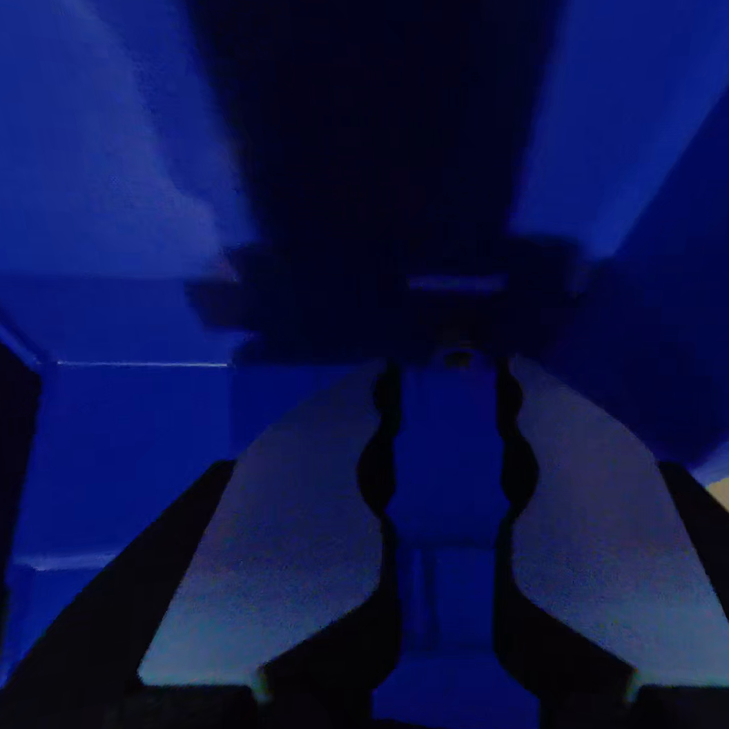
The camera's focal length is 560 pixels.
(1) Please tell me whether the spot at (415, 619) or the spot at (695, 561) is farther from the camera.
Solution: the spot at (415, 619)
(2) Estimate the distance from the camera to the spot at (324, 629). Answer in cm.
Solution: about 6.6 cm
(3) Next, the distance between the spot at (623, 522) and the spot at (324, 629). Answer in cm.
Solution: about 4.6 cm
